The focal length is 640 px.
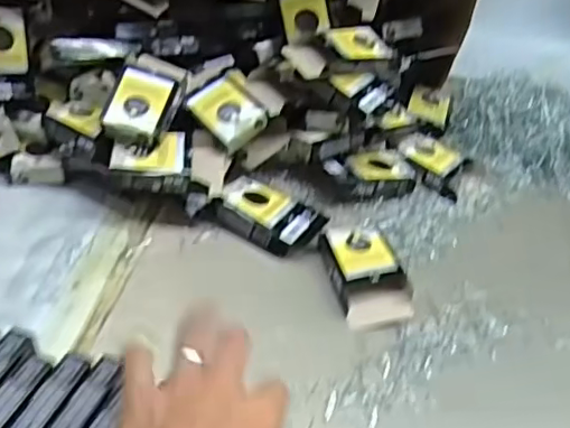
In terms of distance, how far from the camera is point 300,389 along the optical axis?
1.540 feet

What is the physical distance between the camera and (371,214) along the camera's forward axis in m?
0.636

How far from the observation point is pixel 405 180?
645 mm

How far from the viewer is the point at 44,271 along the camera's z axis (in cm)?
53.6

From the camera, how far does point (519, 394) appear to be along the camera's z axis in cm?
48.6

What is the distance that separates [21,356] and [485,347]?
1.132ft

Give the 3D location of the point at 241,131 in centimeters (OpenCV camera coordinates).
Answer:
(-4.1, -7.7, 60.1)

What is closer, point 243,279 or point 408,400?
point 408,400

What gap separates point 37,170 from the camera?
2.019 feet

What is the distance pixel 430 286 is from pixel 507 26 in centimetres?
49.1

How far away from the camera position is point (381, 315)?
522mm

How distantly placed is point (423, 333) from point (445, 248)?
0.373ft

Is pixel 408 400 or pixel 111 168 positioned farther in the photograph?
pixel 111 168

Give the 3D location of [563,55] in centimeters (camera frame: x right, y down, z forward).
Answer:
(38.6, -22.0, 90.1)

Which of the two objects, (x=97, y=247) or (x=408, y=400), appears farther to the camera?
(x=97, y=247)

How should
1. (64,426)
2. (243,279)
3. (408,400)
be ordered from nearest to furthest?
(64,426) < (408,400) < (243,279)

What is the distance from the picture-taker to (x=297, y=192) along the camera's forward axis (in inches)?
25.79

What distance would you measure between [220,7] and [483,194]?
1.141 ft

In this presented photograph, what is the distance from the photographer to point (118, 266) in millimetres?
552

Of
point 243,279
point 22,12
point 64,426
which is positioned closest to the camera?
point 64,426

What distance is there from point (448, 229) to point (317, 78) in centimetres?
19.2

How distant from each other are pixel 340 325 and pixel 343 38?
0.959 ft

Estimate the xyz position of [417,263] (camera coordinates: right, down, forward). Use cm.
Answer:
(11.9, 4.5, 58.6)
